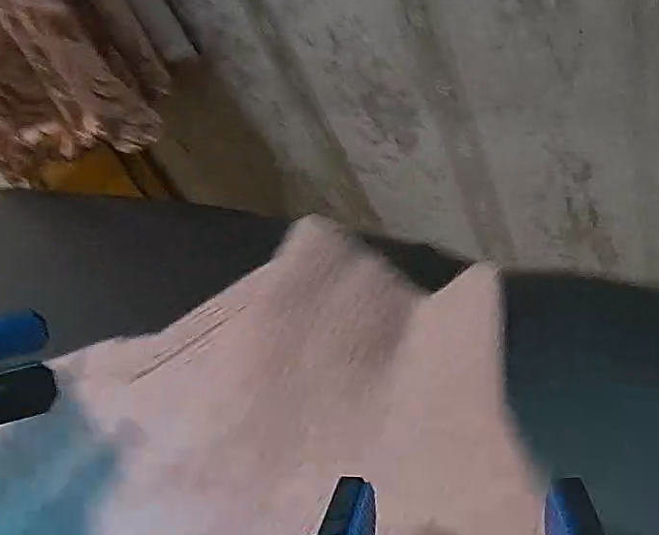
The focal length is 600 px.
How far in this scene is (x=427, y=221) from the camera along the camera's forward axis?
1.985 ft

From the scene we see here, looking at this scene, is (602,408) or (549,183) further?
(549,183)

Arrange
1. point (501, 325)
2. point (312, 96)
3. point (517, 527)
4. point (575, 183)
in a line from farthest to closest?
point (312, 96), point (575, 183), point (501, 325), point (517, 527)

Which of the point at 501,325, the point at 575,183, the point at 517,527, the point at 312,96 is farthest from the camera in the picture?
the point at 312,96

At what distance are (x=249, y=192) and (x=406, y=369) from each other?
2.103 ft

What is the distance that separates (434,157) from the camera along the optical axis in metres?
0.529

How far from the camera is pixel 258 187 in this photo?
2.585ft

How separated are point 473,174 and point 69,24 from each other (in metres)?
0.400

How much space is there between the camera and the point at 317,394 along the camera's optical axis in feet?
0.701

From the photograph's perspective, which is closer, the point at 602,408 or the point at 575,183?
the point at 602,408

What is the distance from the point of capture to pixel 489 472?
0.539 ft

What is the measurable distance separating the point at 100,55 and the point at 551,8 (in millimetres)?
396

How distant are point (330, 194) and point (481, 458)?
21.20 inches

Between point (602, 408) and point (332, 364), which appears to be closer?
point (602, 408)

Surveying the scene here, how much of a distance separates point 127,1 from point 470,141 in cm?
37.3

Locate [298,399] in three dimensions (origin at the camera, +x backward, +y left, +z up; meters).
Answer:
(-0.216, 0.012, -0.048)

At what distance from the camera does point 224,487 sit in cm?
20.4

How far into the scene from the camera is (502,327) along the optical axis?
8.00 inches

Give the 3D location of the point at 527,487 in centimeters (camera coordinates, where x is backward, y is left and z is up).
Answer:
(-15.6, -5.6, -6.3)

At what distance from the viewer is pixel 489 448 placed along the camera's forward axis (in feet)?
0.559

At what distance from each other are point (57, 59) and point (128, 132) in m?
0.107

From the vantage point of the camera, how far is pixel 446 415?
18.5 centimetres

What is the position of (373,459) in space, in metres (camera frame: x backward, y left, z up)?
(-0.184, -0.013, -0.062)
